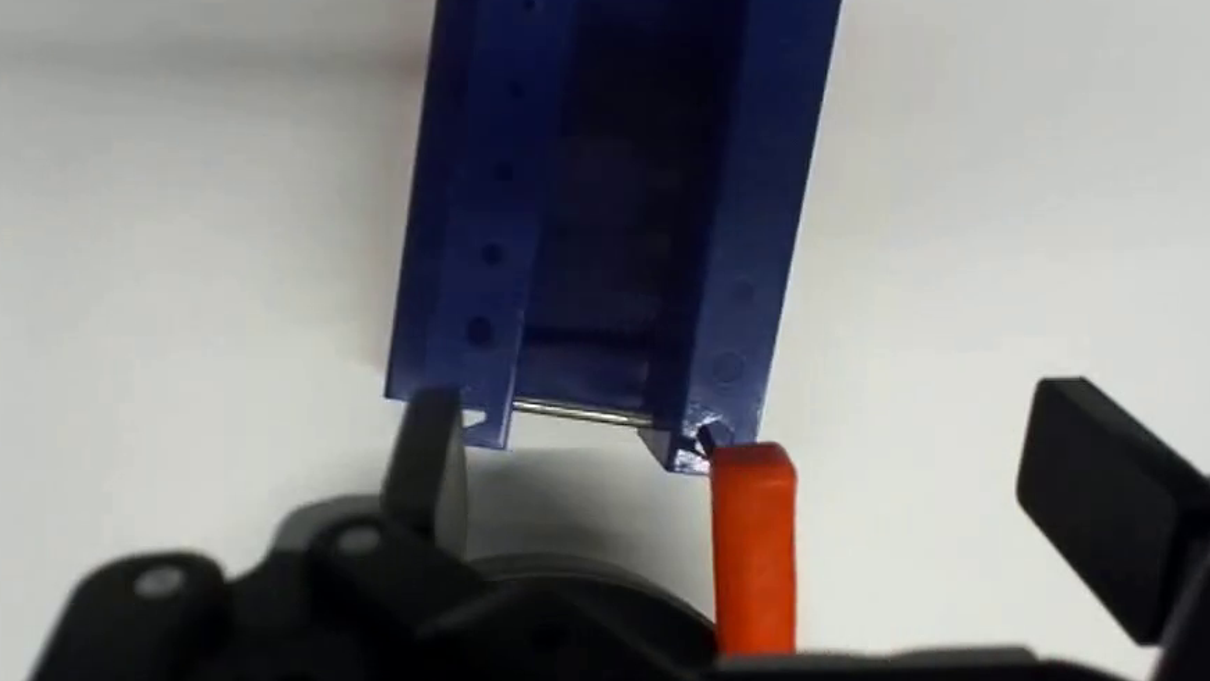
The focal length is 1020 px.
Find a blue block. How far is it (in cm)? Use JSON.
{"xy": [631, 168], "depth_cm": 34.5}
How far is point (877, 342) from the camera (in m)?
0.39
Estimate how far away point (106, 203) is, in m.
0.36
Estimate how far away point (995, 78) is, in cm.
38.4
